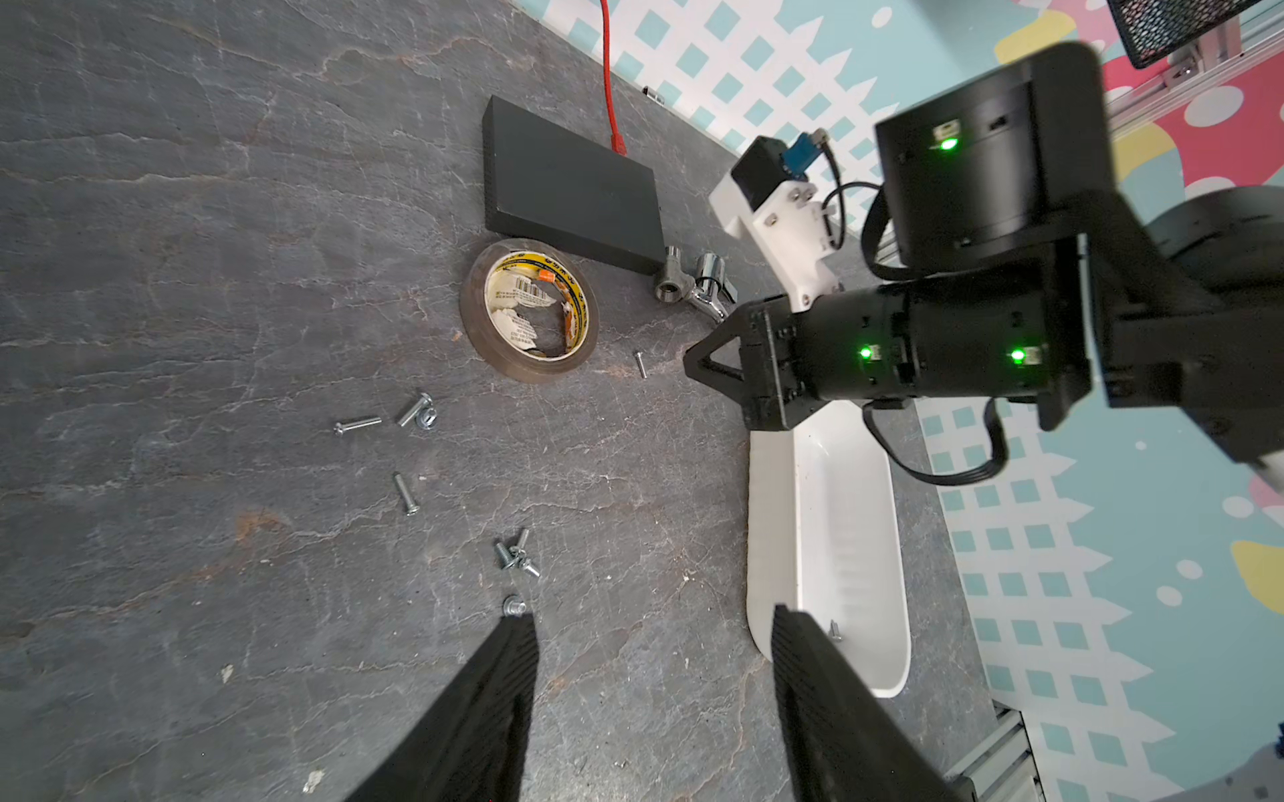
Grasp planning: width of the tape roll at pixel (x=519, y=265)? 9.8 centimeters
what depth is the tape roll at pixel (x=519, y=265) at 33.1 centimeters
